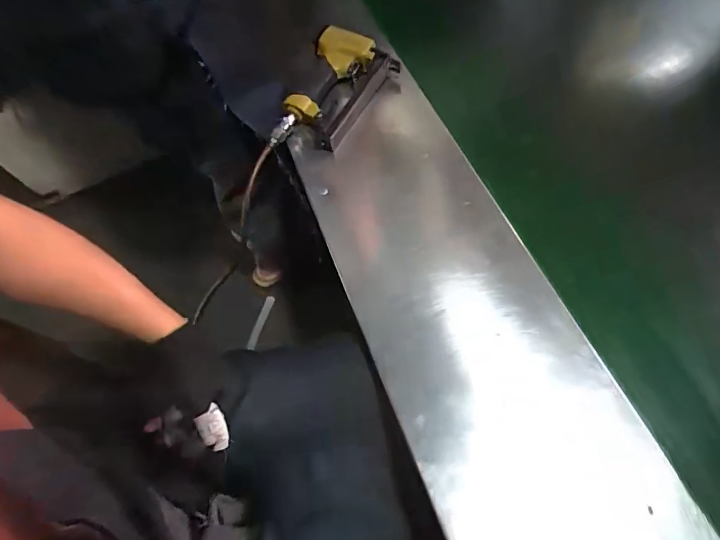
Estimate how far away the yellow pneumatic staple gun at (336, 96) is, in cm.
66.4
